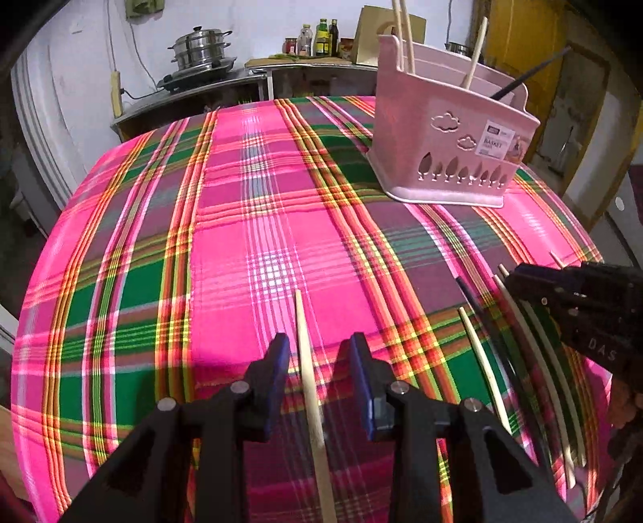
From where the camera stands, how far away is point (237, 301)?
14.0 centimetres

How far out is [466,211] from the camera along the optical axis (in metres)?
0.194

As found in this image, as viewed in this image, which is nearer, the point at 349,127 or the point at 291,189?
the point at 291,189

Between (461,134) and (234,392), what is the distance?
21.5 cm

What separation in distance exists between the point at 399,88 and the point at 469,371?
194 mm

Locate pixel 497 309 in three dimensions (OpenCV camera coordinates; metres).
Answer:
(0.124, 0.023, 0.137)

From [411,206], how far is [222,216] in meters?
0.156

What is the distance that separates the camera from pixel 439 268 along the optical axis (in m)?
0.155

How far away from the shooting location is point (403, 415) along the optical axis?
6.1 cm

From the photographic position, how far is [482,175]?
0.179 metres

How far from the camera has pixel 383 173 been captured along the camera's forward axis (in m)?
0.208

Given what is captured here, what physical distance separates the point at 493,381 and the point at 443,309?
0.186 feet

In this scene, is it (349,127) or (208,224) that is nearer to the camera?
(208,224)

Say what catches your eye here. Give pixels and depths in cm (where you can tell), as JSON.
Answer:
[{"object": "pink chopstick basket", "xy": [446, 141], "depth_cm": 15.1}, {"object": "plaid tablecloth", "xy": [240, 193], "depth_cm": 20.0}, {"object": "steel steamer pot", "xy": [200, 48]}, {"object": "pale chopstick", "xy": [311, 398], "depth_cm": 11.0}]

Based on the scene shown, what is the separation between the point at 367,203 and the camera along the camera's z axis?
193 mm

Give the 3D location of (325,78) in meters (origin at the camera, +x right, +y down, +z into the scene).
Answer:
(0.038, -1.065, 1.019)

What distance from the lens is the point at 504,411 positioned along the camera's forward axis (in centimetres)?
9.7

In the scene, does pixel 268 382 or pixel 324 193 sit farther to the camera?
pixel 324 193
